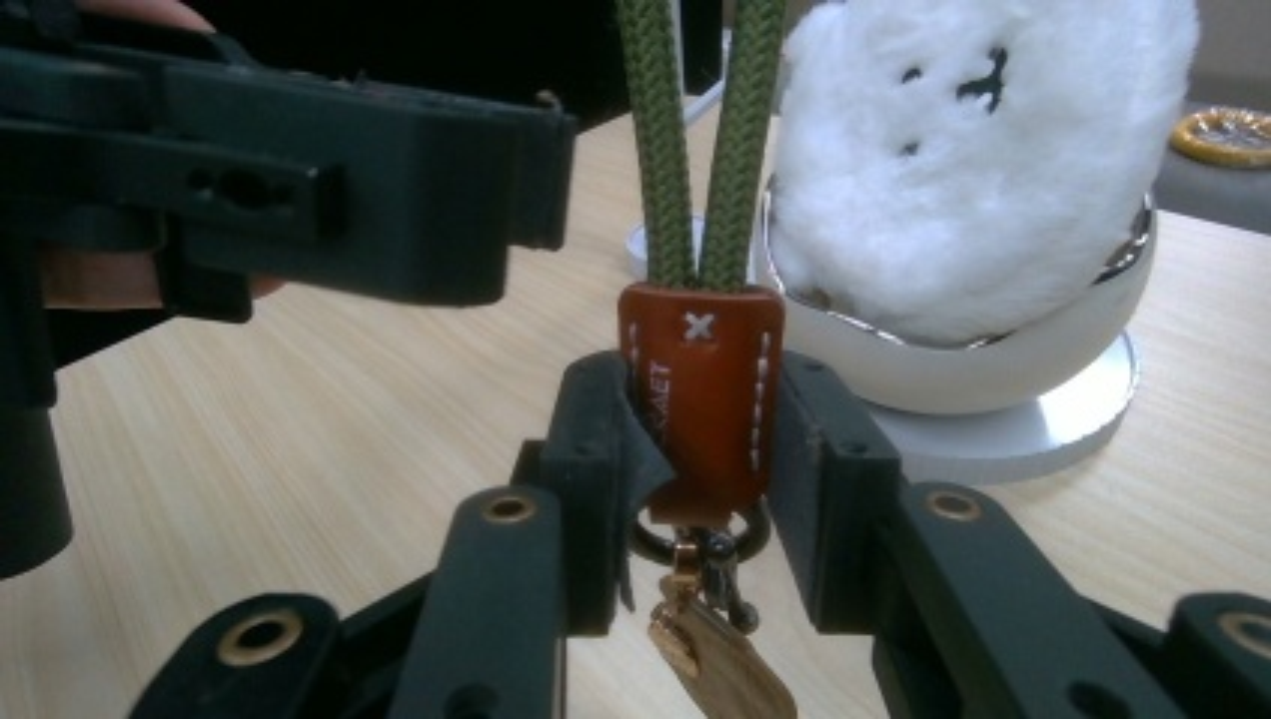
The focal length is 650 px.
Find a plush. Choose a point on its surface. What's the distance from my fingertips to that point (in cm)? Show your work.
Where the fingertips would meet: pixel (685, 397), depth ≈ 11.2 cm
Plush: pixel (981, 112), depth ≈ 20.0 cm
Ahead = object depth - fingertip depth = 20.0 - 11.2 = 8.8 cm
Right of the fingertips ≈ 9.8 cm
Down from the fingertips ≈ -8.3 cm
Straight-line distance = √(ahead² + right² + down²) = √(8.8² + 9.8² + (-8.3)²) = 15.6 cm
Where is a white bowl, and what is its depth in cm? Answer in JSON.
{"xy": [987, 375], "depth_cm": 20.8}
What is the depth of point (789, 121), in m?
0.255
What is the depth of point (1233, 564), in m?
0.215
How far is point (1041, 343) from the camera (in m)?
0.198
